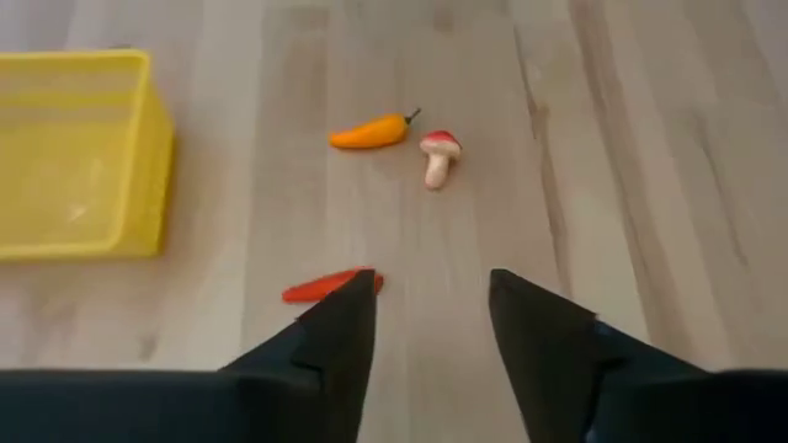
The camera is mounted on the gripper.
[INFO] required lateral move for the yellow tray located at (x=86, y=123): left
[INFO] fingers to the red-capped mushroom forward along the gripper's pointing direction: 14.9 centimeters
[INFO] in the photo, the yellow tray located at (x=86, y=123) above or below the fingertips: above
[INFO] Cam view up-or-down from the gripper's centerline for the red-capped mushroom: up
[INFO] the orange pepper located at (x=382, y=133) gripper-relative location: left 2.0 centimeters, up 2.3 centimeters, forward 16.5 centimeters
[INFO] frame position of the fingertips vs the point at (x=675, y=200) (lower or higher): lower
